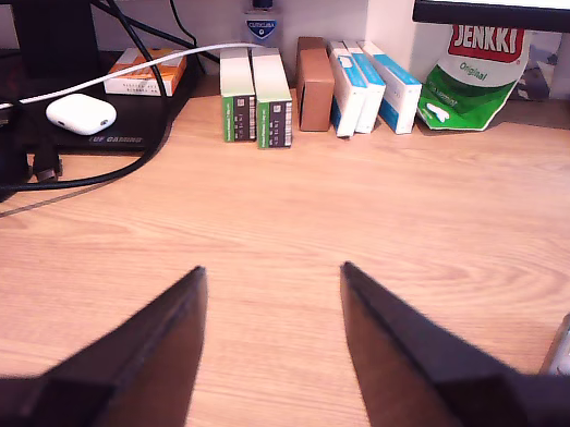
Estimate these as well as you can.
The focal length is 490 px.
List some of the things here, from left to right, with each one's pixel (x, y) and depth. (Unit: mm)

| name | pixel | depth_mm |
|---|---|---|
| green and white box | [237, 88] | 463 |
| green and white box | [274, 96] | 448 |
| brown box | [315, 85] | 475 |
| blue and white box | [350, 89] | 467 |
| blue and white box | [376, 87] | 470 |
| blue and white box | [399, 102] | 485 |

